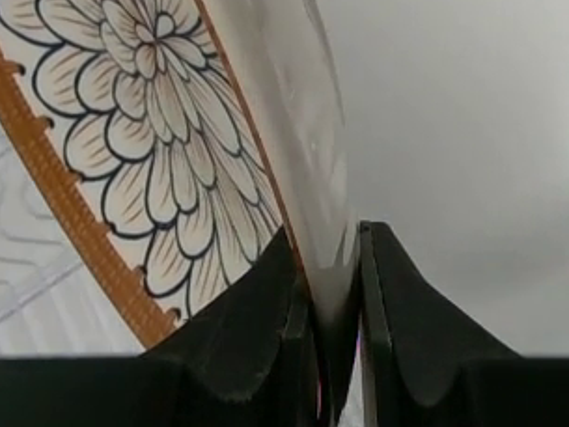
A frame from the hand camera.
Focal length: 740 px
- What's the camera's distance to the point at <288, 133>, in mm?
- The distance from the camera to the point at <288, 133> is 97 millimeters.
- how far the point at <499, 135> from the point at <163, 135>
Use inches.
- The actual distance between the point at <499, 135> and the point at <163, 135> is close to 9.5 inches.
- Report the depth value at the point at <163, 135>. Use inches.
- Looking through the camera, the point at <163, 135> is about 8.8 inches away.
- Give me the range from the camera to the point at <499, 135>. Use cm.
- Relative to the camera, the point at <499, 135> sits at a depth of 40.5 centimeters.
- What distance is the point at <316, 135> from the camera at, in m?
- The point at <316, 135> has a depth from the camera of 0.104 meters.
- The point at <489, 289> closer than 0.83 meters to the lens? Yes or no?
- Yes
